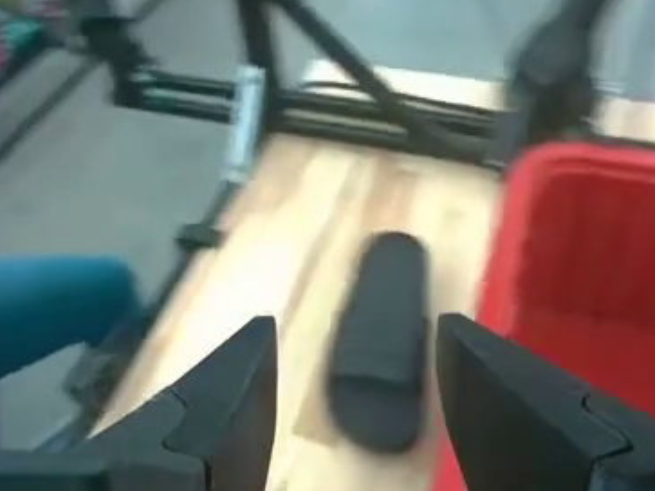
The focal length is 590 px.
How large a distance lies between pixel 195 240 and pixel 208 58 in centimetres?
204.3

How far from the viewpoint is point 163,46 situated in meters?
2.642

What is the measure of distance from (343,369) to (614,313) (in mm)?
270

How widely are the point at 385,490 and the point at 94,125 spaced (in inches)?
84.88

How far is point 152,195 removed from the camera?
202.5 centimetres

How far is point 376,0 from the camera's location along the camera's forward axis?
2.629 m

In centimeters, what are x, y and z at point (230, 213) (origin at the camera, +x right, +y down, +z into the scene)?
(-12.4, -4.0, 73.8)

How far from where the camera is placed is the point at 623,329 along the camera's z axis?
0.581 metres

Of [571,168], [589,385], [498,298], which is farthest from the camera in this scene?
[571,168]

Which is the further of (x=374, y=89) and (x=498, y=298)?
(x=374, y=89)

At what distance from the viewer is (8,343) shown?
0.898 metres

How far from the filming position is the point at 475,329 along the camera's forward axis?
10.0 centimetres

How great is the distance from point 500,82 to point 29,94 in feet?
7.351

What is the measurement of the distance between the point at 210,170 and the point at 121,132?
458mm

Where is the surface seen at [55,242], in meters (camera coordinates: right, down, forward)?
(-0.906, -0.009, 1.910)

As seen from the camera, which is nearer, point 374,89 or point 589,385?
point 589,385

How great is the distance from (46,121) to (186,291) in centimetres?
203.0

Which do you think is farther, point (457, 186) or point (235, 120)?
point (235, 120)

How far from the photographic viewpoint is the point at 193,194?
201.3cm

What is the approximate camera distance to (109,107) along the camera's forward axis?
2.376m

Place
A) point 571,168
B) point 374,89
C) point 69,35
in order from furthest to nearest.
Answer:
point 69,35 > point 374,89 > point 571,168

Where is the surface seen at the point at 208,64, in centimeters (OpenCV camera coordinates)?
(-51.9, -78.9, 251.9)

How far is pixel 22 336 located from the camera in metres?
0.920
